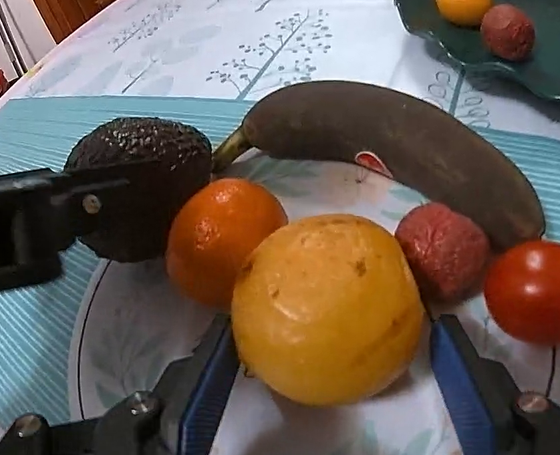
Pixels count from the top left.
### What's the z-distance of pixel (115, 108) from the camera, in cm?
about 29.5 cm

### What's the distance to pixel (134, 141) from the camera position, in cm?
about 15.3 cm

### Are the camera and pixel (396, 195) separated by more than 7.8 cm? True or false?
true

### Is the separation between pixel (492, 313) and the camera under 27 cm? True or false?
true

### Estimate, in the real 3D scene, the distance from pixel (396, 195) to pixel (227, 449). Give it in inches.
about 4.7 in

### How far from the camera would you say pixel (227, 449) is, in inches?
about 4.8 in

